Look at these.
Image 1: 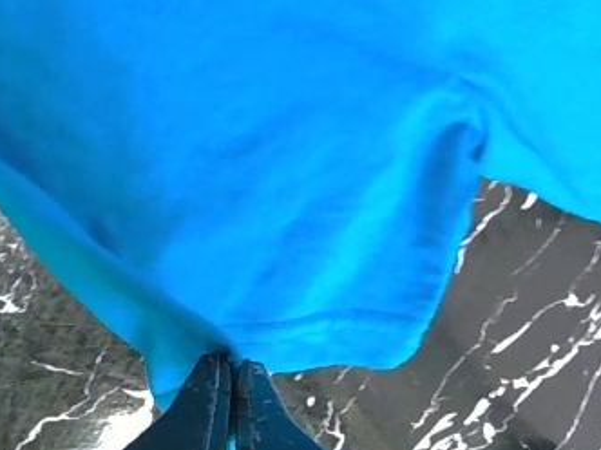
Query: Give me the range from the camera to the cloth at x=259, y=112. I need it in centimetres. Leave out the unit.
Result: 18.0
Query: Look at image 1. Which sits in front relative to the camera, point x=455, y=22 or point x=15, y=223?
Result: point x=15, y=223
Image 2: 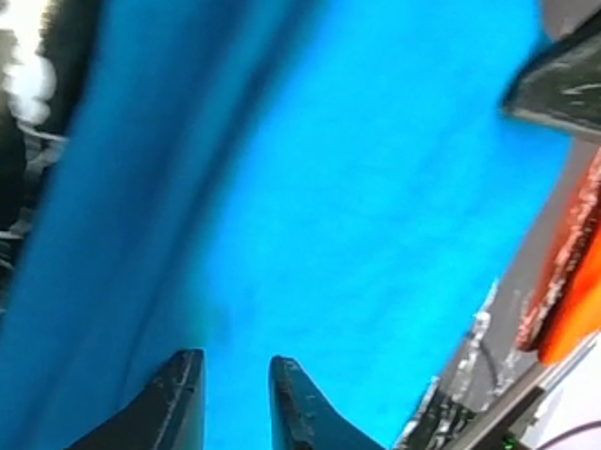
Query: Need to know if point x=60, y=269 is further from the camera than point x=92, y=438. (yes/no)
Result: Yes.
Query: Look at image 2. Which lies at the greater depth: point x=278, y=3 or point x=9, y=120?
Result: point x=278, y=3
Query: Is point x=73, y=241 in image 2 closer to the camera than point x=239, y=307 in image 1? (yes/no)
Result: Yes.
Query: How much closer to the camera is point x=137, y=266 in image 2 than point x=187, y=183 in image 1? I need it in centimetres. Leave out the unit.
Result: 3.1
